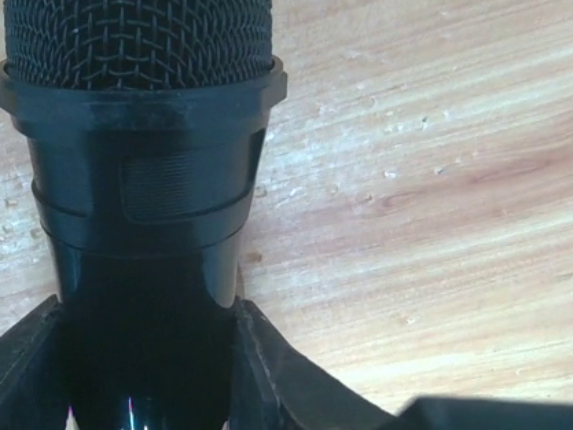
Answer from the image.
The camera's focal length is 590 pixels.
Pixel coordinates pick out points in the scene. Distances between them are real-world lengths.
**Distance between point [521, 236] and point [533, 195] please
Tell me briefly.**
The estimated distance from point [533, 195] to point [521, 236] is 1.1cm.

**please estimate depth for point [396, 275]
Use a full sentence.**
The distance between the camera and point [396, 275] comes out to 15.9cm.

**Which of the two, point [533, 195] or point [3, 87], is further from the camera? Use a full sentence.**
Between point [533, 195] and point [3, 87], the greater distance from the camera belongs to point [533, 195].

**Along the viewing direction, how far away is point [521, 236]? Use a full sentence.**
The distance between the camera and point [521, 236] comes out to 16.2cm.

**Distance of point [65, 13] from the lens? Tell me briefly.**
Measured from the camera, point [65, 13] is 8.4cm away.

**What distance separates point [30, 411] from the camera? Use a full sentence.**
The distance between the camera and point [30, 411] comes out to 9.3cm.

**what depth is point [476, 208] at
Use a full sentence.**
From where the picture was taken, point [476, 208] is about 15.6cm away.

